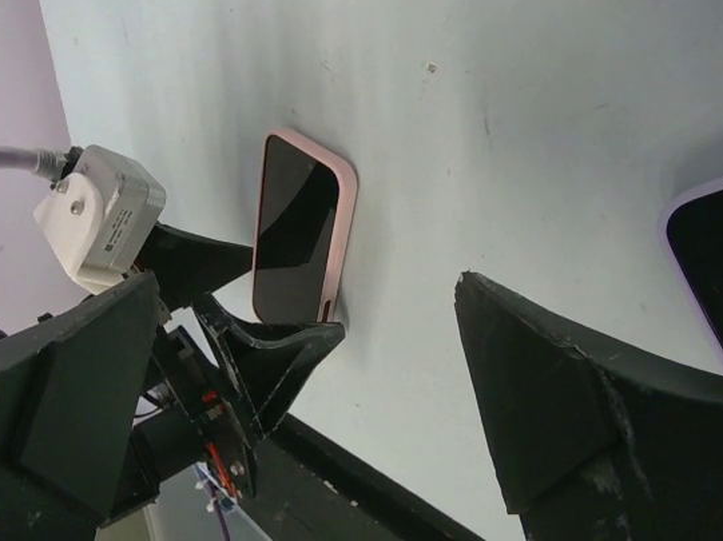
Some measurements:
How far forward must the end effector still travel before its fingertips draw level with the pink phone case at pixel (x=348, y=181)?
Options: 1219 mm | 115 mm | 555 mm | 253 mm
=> 115 mm
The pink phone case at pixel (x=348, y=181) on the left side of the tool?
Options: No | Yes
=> No
